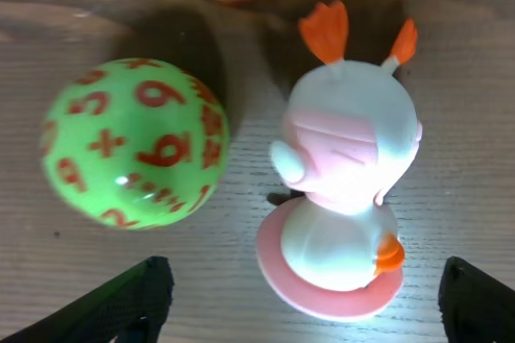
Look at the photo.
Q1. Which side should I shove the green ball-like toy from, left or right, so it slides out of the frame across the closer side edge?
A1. right

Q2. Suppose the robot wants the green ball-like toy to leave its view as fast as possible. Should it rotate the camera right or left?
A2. right

